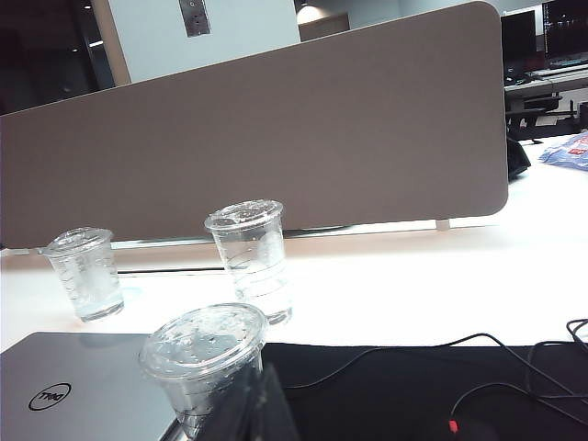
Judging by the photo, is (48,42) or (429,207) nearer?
(429,207)

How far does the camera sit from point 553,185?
0.83m

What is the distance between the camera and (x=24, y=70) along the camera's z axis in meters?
3.30

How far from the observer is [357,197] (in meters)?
0.74

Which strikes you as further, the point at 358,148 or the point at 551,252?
the point at 358,148

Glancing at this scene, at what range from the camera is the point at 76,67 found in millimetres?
3616

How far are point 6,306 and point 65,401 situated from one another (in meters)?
0.45

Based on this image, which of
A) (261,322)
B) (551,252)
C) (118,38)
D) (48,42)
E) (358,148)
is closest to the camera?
(261,322)

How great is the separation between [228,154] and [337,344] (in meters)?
0.45

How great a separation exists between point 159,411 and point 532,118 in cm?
334.2

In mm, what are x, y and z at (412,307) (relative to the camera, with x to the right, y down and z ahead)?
(135, 105, 501)

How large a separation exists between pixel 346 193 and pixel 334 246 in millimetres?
97

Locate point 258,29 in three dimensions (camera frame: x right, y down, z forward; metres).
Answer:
(-0.212, -0.986, 2.185)

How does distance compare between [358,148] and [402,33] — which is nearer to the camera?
[402,33]

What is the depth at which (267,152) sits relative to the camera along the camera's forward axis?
75.6cm

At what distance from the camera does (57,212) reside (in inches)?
39.00

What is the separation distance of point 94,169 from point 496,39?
0.80m

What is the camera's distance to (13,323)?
0.67m

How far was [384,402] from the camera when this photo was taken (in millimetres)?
357

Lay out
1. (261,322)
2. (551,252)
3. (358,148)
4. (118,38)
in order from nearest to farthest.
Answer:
(261,322), (551,252), (358,148), (118,38)

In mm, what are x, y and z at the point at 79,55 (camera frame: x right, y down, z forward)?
(-1900, -1415, 3628)

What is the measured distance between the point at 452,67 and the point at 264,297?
427 millimetres

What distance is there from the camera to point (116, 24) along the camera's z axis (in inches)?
80.60
